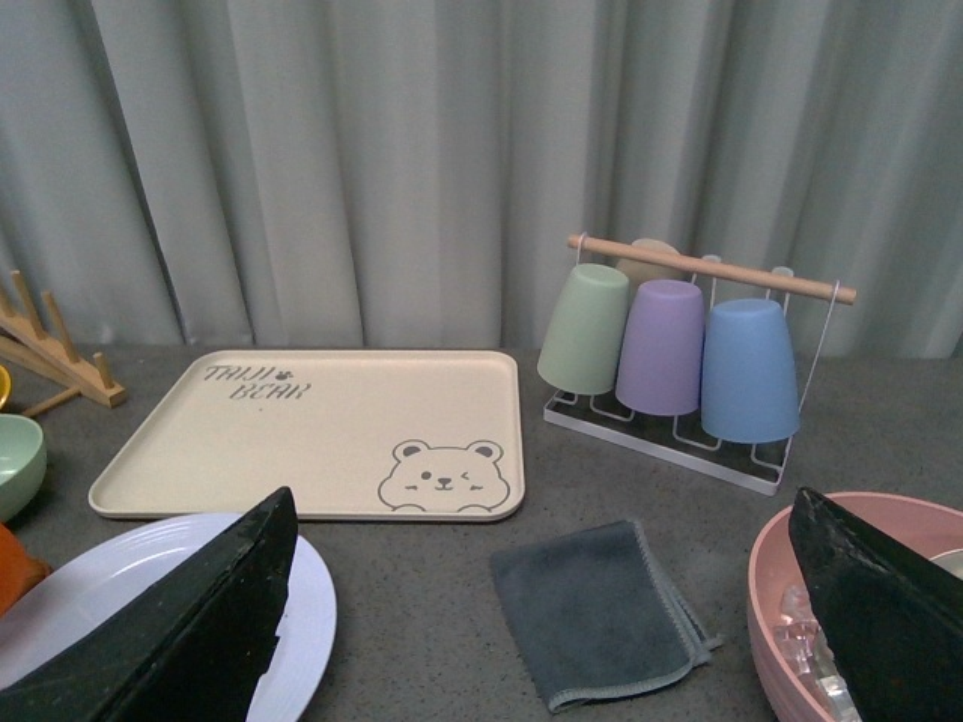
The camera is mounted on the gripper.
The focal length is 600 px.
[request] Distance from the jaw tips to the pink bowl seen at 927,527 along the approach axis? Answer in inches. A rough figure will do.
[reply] About 8 in.
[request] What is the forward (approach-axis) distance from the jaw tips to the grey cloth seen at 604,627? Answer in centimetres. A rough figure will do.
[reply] About 19 cm.
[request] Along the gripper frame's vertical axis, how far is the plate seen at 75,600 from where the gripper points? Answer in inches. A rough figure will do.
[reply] 11 in down.
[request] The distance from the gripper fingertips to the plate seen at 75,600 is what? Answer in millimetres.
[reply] About 441 mm.
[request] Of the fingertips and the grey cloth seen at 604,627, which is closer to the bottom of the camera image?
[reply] The grey cloth seen at 604,627.
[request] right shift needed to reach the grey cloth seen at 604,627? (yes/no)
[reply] Yes.
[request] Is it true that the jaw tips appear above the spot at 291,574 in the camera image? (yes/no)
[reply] Yes.
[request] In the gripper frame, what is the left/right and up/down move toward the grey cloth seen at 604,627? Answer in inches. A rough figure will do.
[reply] 3 in to the right, 11 in down.
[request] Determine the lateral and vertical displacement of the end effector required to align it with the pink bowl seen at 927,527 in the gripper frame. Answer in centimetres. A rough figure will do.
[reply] 28 cm to the right, 21 cm down.
